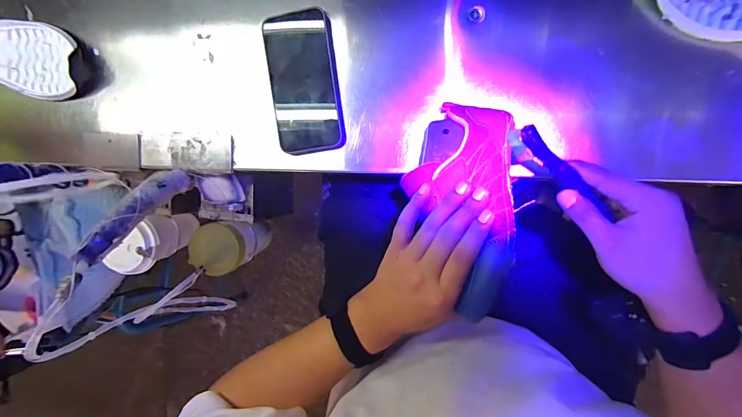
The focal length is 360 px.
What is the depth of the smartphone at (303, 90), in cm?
42.3
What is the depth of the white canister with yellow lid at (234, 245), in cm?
55.9
